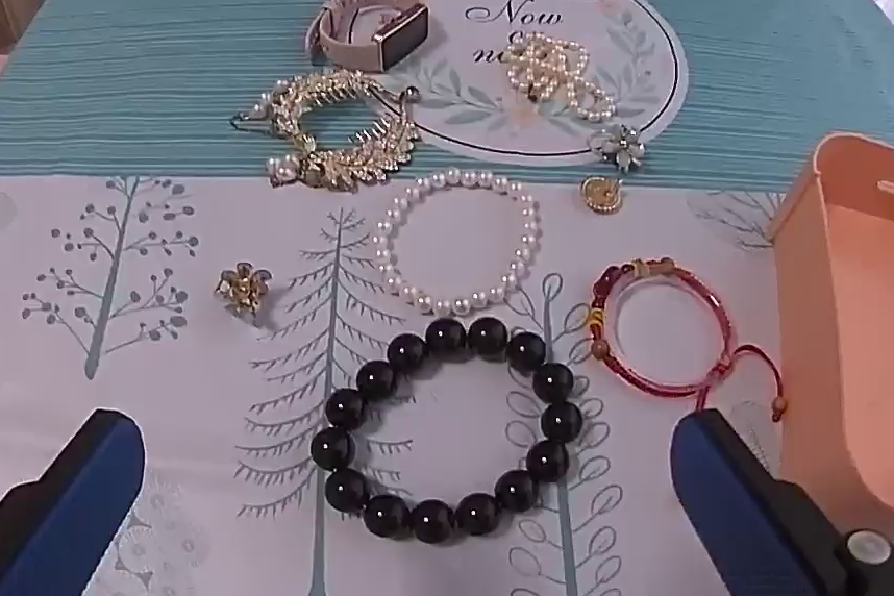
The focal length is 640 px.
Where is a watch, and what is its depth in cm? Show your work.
Pixel: (401, 33)
Edge pixels: (315, 16), (425, 39)
Apparent size = √((425 - 315)² + (39 - 16)²) = 112 px
Actual size ≈ 6.3 cm
Distance = focal length · actual size / apparent size = 640 · 6.3 / 112 = 36.0 cm
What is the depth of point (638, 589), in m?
0.185
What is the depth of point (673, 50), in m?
0.360
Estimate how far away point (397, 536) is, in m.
0.201
